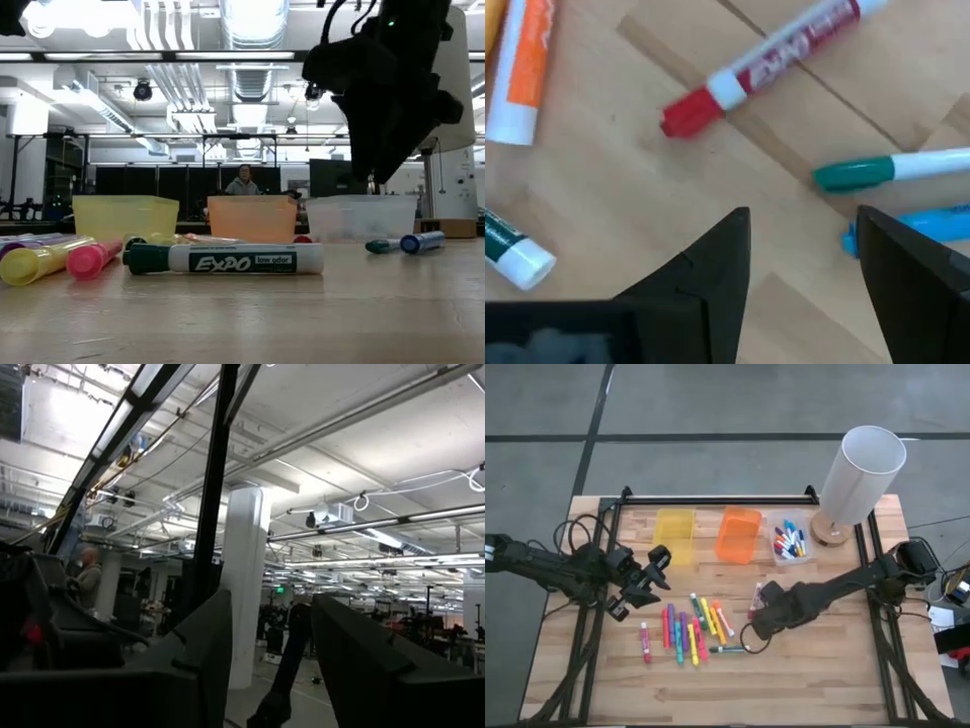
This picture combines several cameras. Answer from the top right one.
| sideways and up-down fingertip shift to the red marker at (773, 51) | 1 cm left / 5 cm up |
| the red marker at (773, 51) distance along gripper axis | 8 cm |
